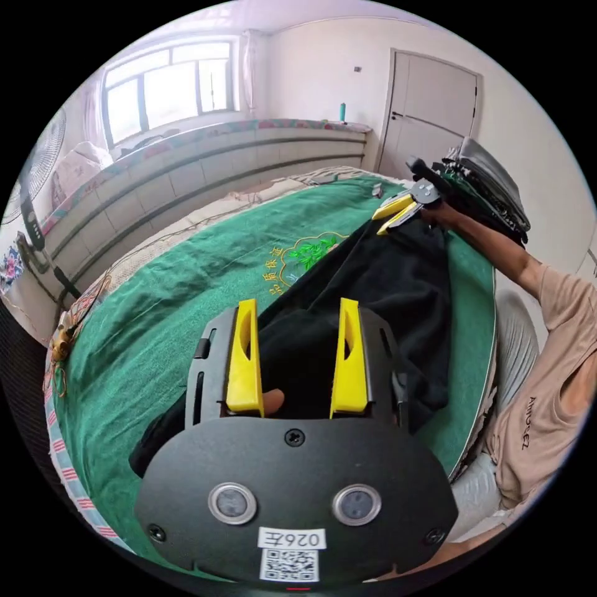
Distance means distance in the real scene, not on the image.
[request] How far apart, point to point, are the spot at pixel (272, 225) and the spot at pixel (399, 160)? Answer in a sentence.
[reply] The distance of the spot at pixel (272, 225) from the spot at pixel (399, 160) is about 234.5 cm.
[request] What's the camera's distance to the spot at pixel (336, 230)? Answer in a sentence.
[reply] The camera's distance to the spot at pixel (336, 230) comes out to 43.7 cm.
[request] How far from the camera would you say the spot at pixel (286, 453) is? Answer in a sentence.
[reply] Measured from the camera, the spot at pixel (286, 453) is 4.2 cm away.
